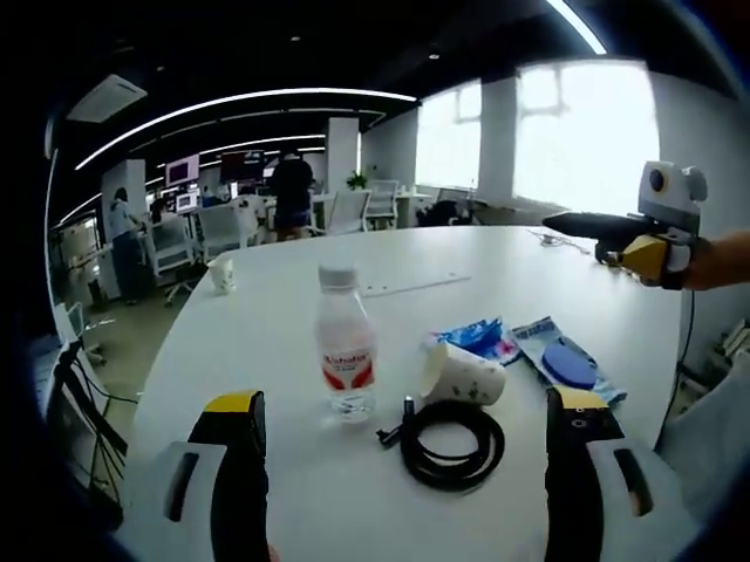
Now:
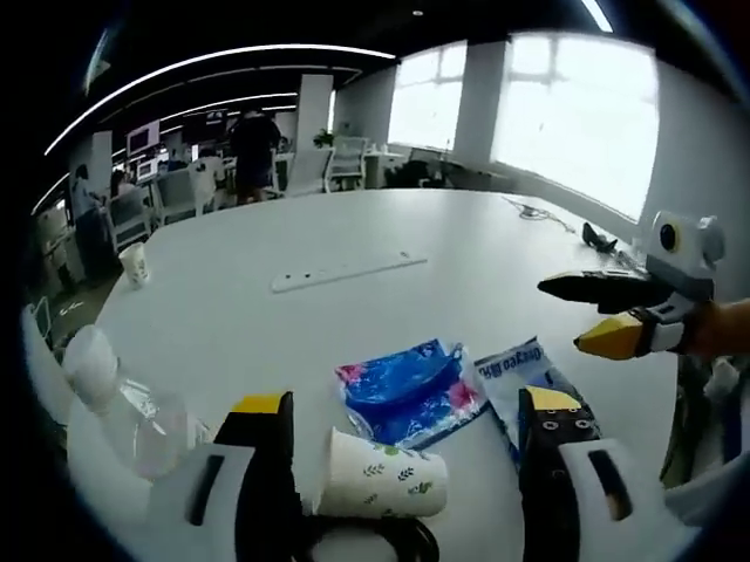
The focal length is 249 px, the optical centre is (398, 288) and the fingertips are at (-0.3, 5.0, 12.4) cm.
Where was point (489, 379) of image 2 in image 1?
[520, 340]
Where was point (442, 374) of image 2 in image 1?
[490, 333]
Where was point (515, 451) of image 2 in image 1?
[543, 377]
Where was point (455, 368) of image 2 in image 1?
[497, 332]
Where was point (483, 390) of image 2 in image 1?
[517, 345]
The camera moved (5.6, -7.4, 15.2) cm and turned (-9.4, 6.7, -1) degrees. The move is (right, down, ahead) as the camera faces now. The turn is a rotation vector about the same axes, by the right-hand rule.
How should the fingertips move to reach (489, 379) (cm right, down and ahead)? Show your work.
In image 1: (520, 340)
Lens distortion: small
Corrected for the turn = (520, 340) rotated by (9.4, -6.7, 1) degrees = (483, 299)
Shift in y = 299 - 379 = -80 px
Pixels from centre = 299 - 288 = 11 px
Depth = (focal length * move down - pixels from centre * move ahead) / shift = (249 * (-7.4) - 11 * 15.2) / (-80) = (-1842.6 - 167.2) / (-80) = -2009.8 / (-80) = 25.1 cm
Right of the camera ≈ 10.2 cm
Down from the camera ≈ 10.2 cm
From the fingertips = (right, down, depth) - fingertips = (10.2, 10.2, 25.1) - (-0.3, 5.0, 12.4) = (10.5, 5.2, 12.7) cm
Between the fingers? no
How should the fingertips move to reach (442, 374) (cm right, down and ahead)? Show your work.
In image 1: (490, 333)
Lens distortion: small
Corrected for the turn = (490, 333) rotated by (9.4, -6.7, 1) degrees = (457, 292)
Shift in y = 292 - 374 = -82 px
Pixels from centre = 292 - 288 = 4 px
Depth = (focal length * move down - pixels from centre * move ahead) / shift = (249 * (-7.4) - 4 * 15.2) / (-82) = (-1842.6 - 60.8) / (-82) = -1903.4 / (-82) = 23.2 cm
Right of the camera ≈ 4.4 cm
Down from the camera ≈ 8.4 cm
From the fingertips = (right, down, depth) - fingertips = (4.4, 8.4, 23.2) - (-0.3, 5.0, 12.4) = (4.7, 3.4, 10.8) cm
Between the fingers? no
